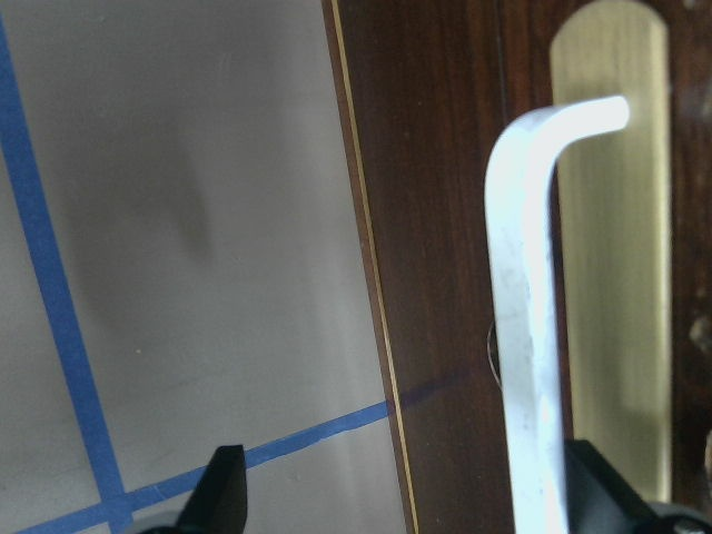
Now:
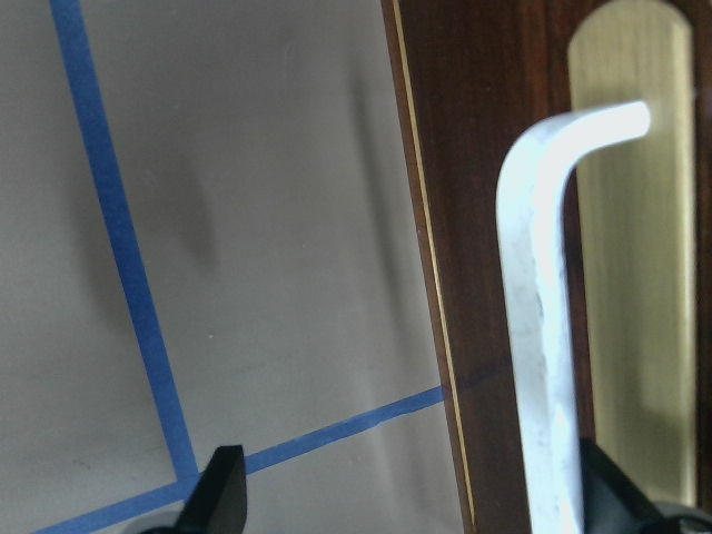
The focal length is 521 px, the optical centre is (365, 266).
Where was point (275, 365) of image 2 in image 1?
[208, 381]
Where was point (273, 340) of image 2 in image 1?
[206, 356]
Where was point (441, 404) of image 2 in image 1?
[384, 420]
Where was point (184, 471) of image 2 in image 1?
[108, 491]
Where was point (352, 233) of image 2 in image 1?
[290, 246]
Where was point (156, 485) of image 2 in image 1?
[78, 507]
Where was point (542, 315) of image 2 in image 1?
moved
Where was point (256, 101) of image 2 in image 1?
[189, 112]
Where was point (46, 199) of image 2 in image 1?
out of view
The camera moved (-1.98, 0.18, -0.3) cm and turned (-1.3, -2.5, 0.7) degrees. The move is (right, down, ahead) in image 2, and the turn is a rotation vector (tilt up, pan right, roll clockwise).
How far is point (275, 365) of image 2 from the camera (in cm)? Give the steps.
In image 1: (208, 381)
Lens distortion: small
Corrected for the turn = (208, 381) rotated by (1.3, 2.5, -0.7) degrees = (234, 369)
Disparity in x = 234 - 275 = -41 px
Pixels from centre = 234 - 365 = -131 px
Depth = (focal length × move right - pixels from centre × move ahead) / disparity = (521 × (-1.98) - (-131) × (-0.3)) / (-41) = (-1031.58 - 39.3) / (-41) = -1070.88 / (-41) = 26.1 cm
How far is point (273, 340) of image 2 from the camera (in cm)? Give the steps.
In image 1: (206, 356)
Lens distortion: small
Corrected for the turn = (206, 356) rotated by (1.3, 2.5, -0.7) degrees = (232, 345)
Disparity in x = 232 - 273 = -41 px
Pixels from centre = 232 - 365 = -133 px
Depth = (focal length × move right - pixels from centre × move ahead) / disparity = (521 × (-1.98) - (-133) × (-0.3)) / (-41) = (-1031.58 - 39.9) / (-41) = -1071.48 / (-41) = 26.1 cm
